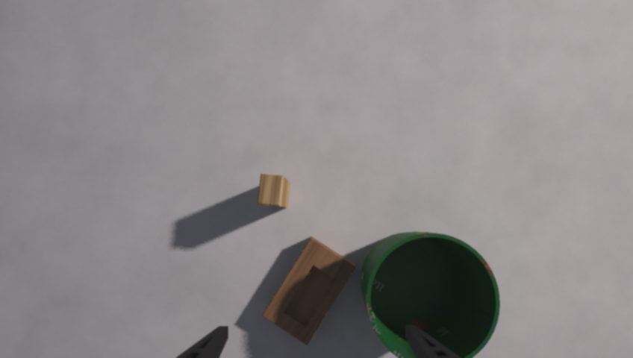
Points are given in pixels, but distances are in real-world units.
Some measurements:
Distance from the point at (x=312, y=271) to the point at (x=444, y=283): 10 centimetres
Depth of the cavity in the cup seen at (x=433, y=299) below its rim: 5 centimetres
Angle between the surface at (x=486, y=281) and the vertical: 1°
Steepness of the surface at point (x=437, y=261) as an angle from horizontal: 0°
